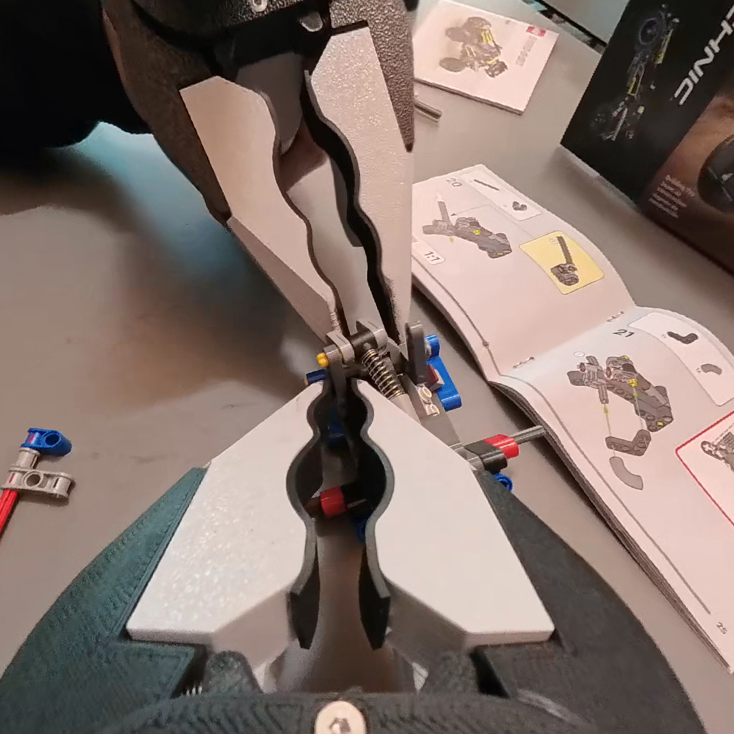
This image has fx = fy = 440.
Prompt: Can you tell how far pixel (290,255) is from the camera? Tell me briefly.
Response: Maybe 0.156 m.

Prompt: Can you tell how far pixel (214,408) is from the camera? Tell me briefly.
Response: Maybe 0.180 m.

Prompt: Can you tell how far pixel (503,361) is from the camera? Tell me briefly.
Response: Maybe 0.212 m.

Prompt: Can you tell how far pixel (200,88) is from the camera? Tell me briefly.
Response: Maybe 0.152 m.

